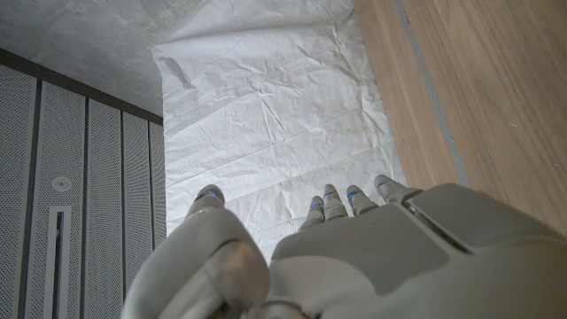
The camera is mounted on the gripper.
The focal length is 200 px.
1. Which one is closer to the lens, pixel 454,35 or pixel 73,43, in this image?
Pixel 454,35.
2. Compare pixel 70,187 with pixel 372,158: which one is closer to the camera?
Pixel 372,158.
3. Is pixel 469,88 less than 50cm from the camera?
Yes.
4. For this image, determine the depth of pixel 157,41.
~104.8cm.
5. what is distance between pixel 454,35 and pixel 469,88
~5.7cm.
6. Find out if pixel 217,134 is farther than 100cm from the camera
No.
7. Distance, pixel 372,158 to pixel 73,43?
~148.3cm.
